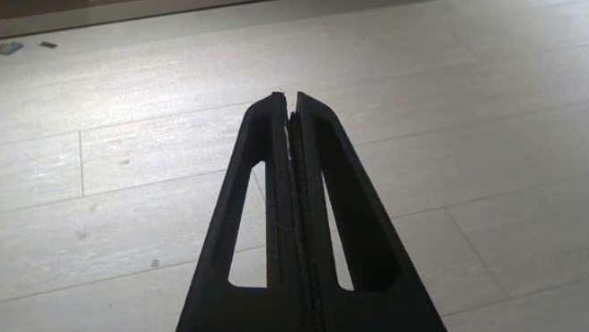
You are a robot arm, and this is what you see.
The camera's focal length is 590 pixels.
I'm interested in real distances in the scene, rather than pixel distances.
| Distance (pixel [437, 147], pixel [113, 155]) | 62.9cm. |
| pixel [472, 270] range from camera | 95.1cm. |
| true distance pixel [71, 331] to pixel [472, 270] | 61.4cm. |
